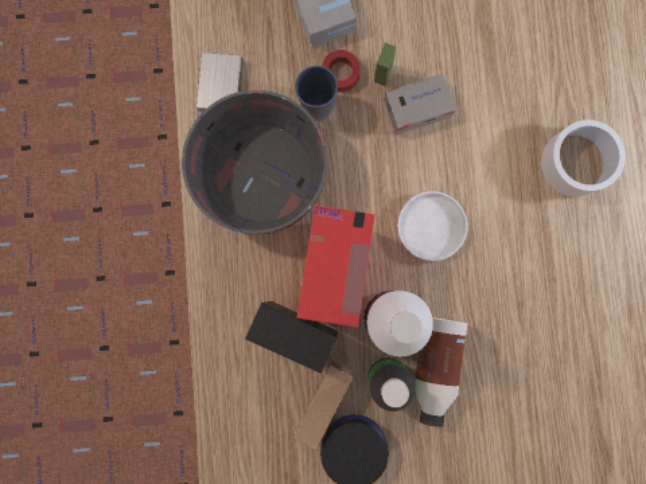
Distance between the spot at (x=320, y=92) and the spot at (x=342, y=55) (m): 0.055 m
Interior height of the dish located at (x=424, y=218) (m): 0.012 m
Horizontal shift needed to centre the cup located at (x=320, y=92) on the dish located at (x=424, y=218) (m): 0.222 m
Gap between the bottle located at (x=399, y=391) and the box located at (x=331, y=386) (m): 0.020 m
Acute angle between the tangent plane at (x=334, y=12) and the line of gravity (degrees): 90°
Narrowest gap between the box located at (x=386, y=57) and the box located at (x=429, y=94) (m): 0.017 m
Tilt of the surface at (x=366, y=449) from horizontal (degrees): 0°
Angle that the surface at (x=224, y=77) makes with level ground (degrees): 0°
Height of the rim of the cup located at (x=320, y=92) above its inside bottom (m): 0.076 m
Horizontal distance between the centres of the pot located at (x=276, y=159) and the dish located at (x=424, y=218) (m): 0.234 m
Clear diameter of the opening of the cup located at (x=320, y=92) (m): 0.048 m
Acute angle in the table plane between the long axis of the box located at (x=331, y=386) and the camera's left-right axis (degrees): 62°
